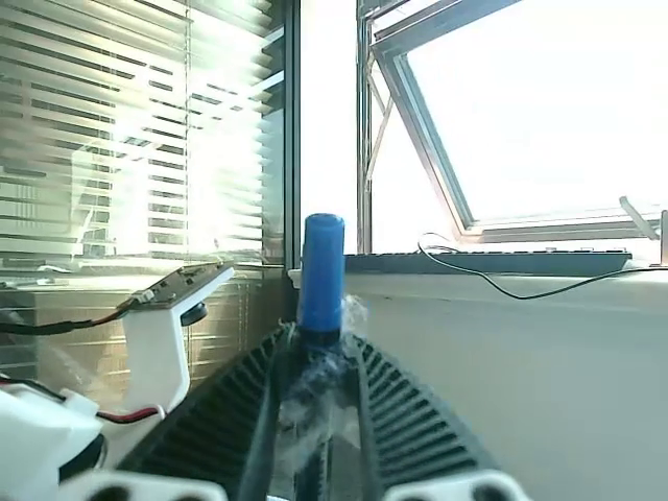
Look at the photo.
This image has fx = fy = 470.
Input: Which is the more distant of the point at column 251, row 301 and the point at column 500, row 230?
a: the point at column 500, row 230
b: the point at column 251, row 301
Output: a
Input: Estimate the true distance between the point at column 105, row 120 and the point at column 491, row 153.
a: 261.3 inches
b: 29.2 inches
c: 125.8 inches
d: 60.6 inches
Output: b
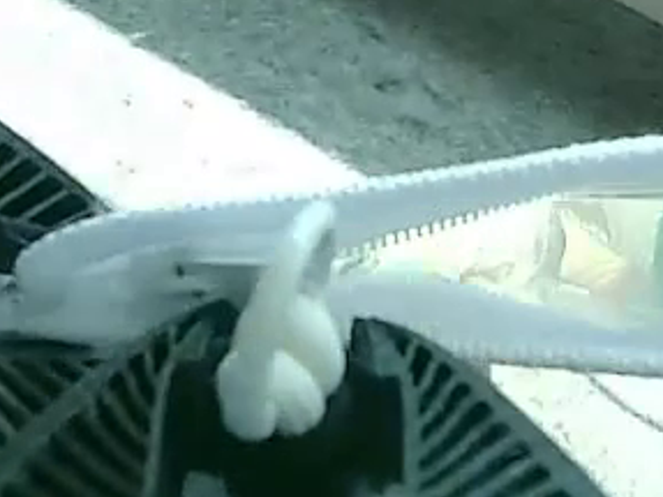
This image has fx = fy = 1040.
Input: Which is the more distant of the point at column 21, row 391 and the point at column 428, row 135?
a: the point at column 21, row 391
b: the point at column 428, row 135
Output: b
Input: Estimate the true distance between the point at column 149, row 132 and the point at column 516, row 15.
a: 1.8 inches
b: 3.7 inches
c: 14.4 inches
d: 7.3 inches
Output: d
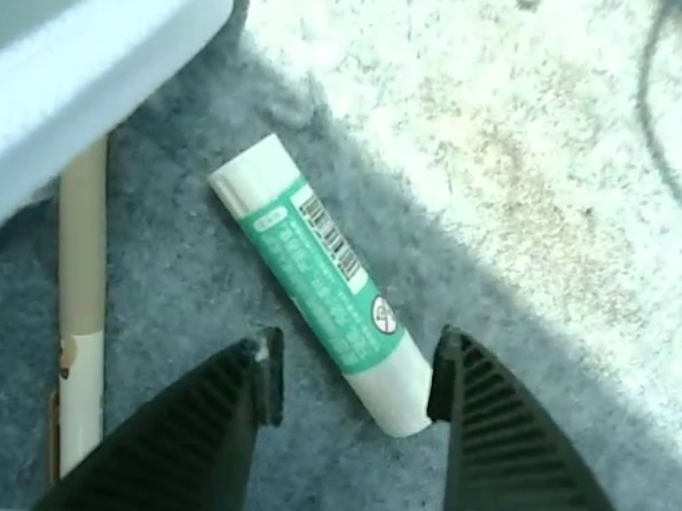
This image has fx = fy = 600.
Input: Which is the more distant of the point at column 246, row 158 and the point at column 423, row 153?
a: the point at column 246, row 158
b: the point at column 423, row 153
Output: b
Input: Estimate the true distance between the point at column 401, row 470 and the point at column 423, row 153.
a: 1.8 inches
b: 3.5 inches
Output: b
